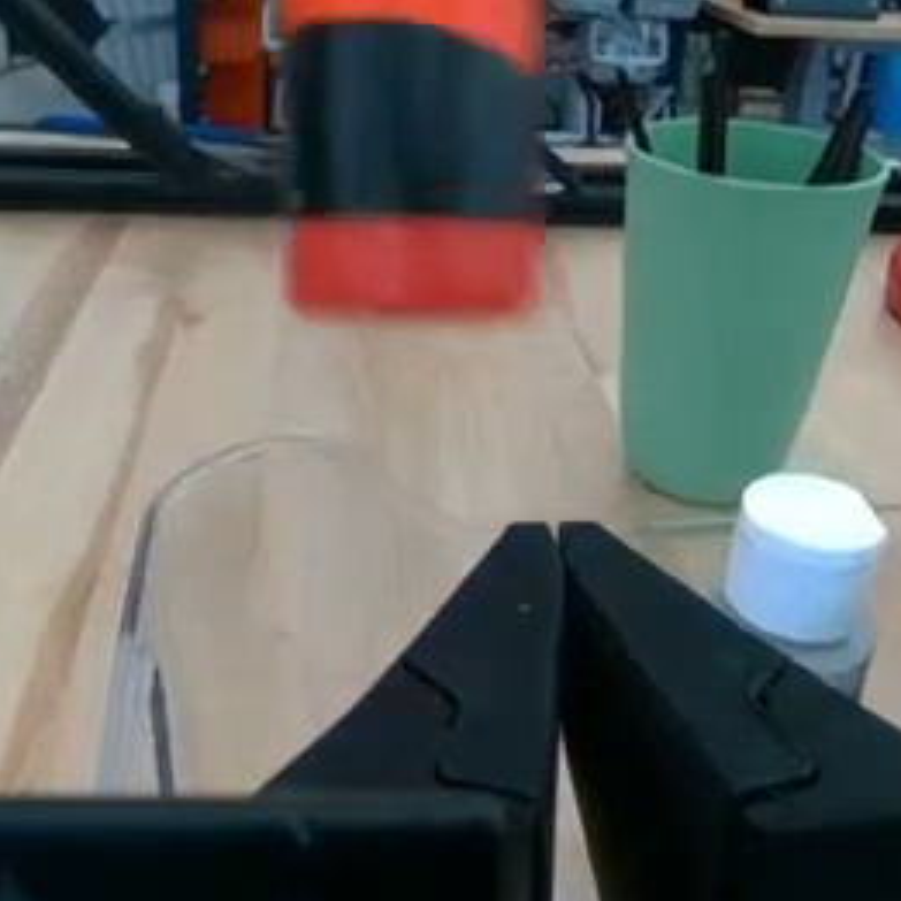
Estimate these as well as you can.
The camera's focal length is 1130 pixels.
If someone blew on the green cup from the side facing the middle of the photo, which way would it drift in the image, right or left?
Right
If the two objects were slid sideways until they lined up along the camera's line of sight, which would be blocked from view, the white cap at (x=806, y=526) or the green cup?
The green cup
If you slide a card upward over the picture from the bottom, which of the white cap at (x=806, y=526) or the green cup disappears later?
The green cup
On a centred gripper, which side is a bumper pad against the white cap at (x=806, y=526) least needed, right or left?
Left
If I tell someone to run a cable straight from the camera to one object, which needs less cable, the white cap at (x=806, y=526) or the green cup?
The white cap
